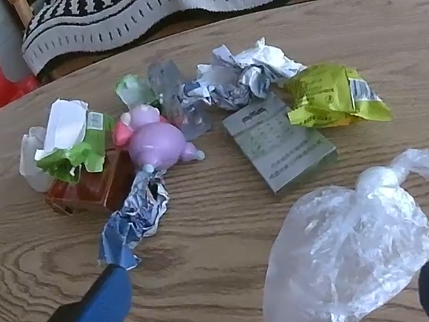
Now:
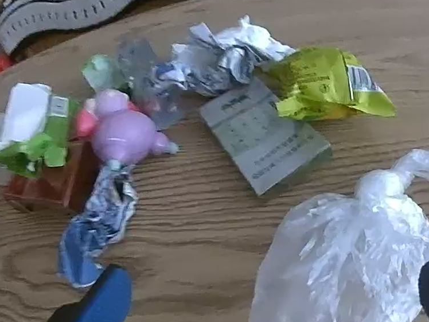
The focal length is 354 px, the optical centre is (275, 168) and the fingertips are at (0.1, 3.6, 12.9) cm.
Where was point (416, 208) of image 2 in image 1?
[408, 197]
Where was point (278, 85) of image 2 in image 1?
[291, 98]
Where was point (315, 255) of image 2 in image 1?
[317, 233]
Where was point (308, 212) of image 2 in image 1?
[313, 200]
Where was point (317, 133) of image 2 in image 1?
[325, 138]
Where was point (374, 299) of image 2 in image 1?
[367, 268]
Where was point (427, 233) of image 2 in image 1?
[418, 218]
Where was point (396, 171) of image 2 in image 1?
[392, 167]
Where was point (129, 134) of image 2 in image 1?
[161, 142]
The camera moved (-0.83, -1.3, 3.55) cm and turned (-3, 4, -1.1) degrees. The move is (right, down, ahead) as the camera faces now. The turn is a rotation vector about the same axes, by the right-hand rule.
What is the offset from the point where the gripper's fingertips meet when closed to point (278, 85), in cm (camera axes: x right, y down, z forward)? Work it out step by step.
Same point in image 1: (291, 98)
Lens distortion: small
Without the rotation = (291, 98) rotated by (3, -4, 1.1) degrees = (268, 79)
Disparity in x = 268 - 278 = -10 px
Pixels from centre = 268 - 275 = -7 px
Depth = (focal length * move right - pixels from centre * move ahead) / disparity = (354 * (-0.83) - (-7) * 3.55) / (-10) = (-293.82 - (-24.85)) / (-10) = -268.97 / (-10) = 26.9 cm
Right of the camera ≈ 0.2 cm
Down from the camera ≈ -6.5 cm
Offset = (right, down, depth) - fingertips = (0.2, -6.5, 26.9) - (0.1, 3.6, 12.9) = (0.1, -10.1, 14.0) cm
Between the fingers? no
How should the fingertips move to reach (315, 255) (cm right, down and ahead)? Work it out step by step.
Same point in image 1: (317, 233)
Lens distortion: small
Without the rotation = (317, 233) rotated by (3, -4, 1.1) degrees = (291, 214)
Disparity in y = 214 - 255 = -41 px
Pixels from centre = 214 - 168 = 46 px
Depth = (focal length * move down - pixels from centre * move ahead) / disparity = (354 * (-1.3) - 46 * 3.55) / (-41) = (-460.2 - 163.3) / (-41) = -623.5 / (-41) = 15.2 cm
Right of the camera = (x - centre x) * depth / focal length = (315 - 275) * 15.2 / 354 = 1.7 cm
Down from the camera = (y - centre y) * depth / focal length = (255 - 168) * 15.2 / 354 = 3.7 cm
Offset = (right, down, depth) - fingertips = (1.7, 3.7, 15.2) - (0.1, 3.6, 12.9) = (1.6, 0.1, 2.3) cm
Between the fingers? no
